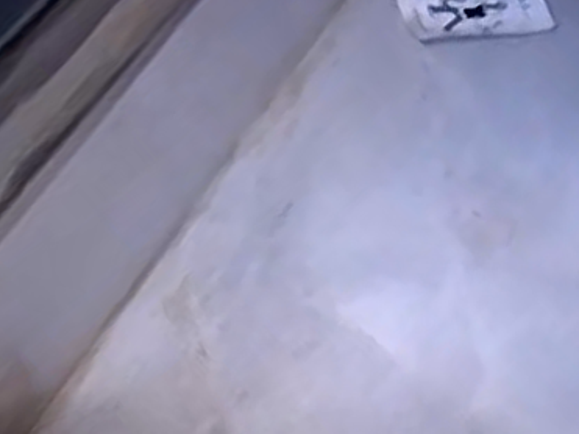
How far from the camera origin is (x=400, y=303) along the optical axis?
52.8cm

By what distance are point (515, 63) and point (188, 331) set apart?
9.83 inches

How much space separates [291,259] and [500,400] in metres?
0.127

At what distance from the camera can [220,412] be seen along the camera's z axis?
498mm

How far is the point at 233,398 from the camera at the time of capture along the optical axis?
501 mm

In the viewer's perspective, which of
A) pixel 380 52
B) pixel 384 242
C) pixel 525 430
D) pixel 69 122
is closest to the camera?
pixel 69 122

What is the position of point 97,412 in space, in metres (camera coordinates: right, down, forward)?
(-0.090, 0.092, 0.502)

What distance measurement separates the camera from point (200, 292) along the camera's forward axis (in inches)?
20.98

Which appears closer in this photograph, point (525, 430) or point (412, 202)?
point (525, 430)

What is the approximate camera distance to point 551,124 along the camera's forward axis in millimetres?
588

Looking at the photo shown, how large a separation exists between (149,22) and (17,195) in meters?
0.098

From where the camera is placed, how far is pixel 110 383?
0.509 m

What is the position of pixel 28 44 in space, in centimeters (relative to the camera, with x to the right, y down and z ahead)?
(-10.8, -7.2, 44.6)

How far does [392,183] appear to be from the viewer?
568 millimetres

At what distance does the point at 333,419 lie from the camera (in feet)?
1.623

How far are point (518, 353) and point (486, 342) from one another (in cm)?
1.7

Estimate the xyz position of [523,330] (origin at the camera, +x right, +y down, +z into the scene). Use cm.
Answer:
(11.6, 5.6, 51.9)

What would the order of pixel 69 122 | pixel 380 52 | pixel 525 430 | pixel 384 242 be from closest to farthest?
pixel 69 122, pixel 525 430, pixel 384 242, pixel 380 52

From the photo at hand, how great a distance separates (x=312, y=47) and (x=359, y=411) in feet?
0.764

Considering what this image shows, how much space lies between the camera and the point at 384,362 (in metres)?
0.511

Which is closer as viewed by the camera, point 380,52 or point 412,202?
point 412,202

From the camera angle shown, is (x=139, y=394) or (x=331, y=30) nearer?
(x=139, y=394)

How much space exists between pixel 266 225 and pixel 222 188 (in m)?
0.033
